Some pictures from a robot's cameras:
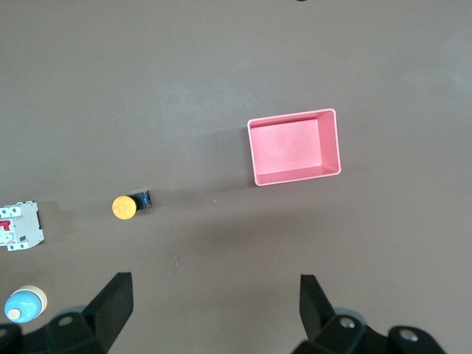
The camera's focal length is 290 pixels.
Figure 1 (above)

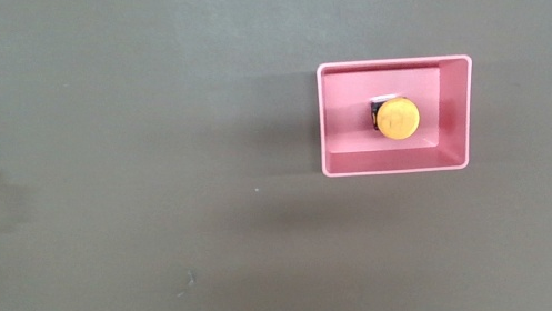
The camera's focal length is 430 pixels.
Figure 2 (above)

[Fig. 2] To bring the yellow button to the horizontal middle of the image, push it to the left.
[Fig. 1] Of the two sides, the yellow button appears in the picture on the left.
